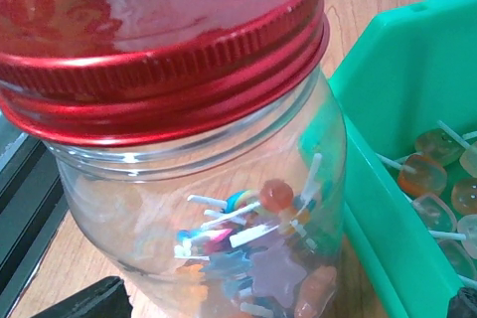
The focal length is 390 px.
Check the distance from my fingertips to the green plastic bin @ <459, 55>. approx. 5.1 inches
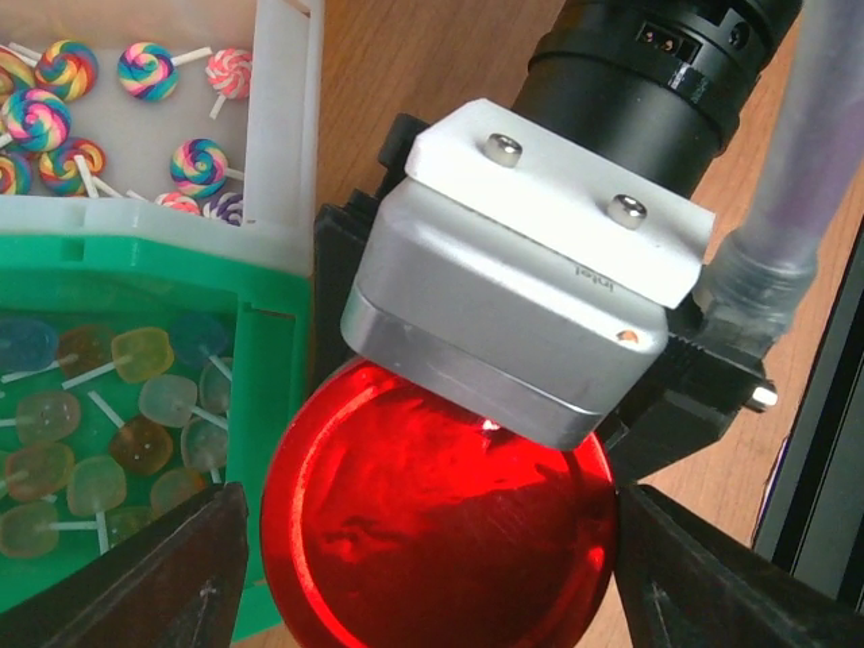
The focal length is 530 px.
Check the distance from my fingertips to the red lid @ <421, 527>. approx. 0.2 inches
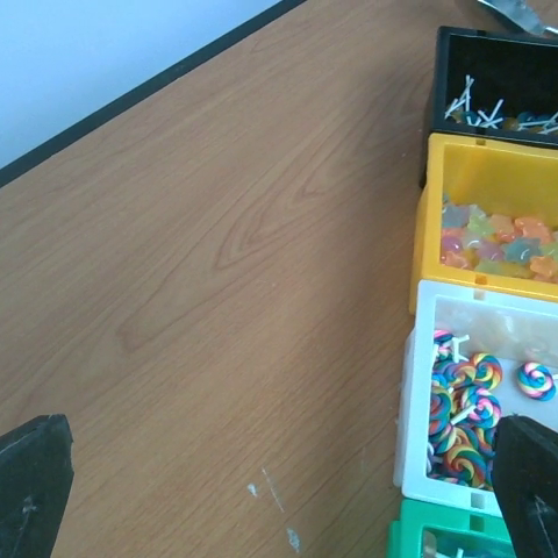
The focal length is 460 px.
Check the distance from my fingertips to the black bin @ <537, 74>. approx. 16.8 inches
